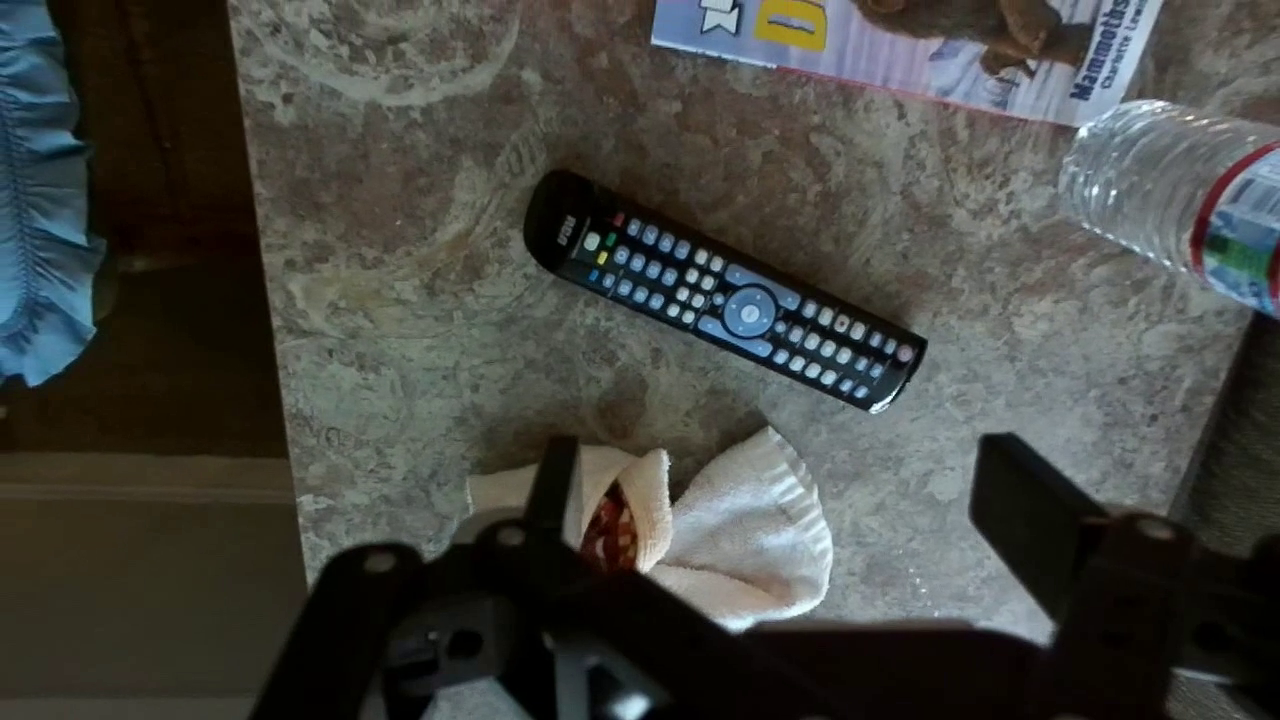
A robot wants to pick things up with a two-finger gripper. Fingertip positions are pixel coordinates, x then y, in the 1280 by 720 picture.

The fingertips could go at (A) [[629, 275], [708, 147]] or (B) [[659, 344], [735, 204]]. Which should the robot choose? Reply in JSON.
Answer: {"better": "B", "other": "finger_hits_object"}

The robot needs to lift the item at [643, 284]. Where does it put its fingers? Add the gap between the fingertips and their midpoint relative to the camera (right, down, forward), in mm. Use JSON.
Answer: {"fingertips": [[693, 347], [758, 229]], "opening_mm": 69, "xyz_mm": [41, -38, 374]}

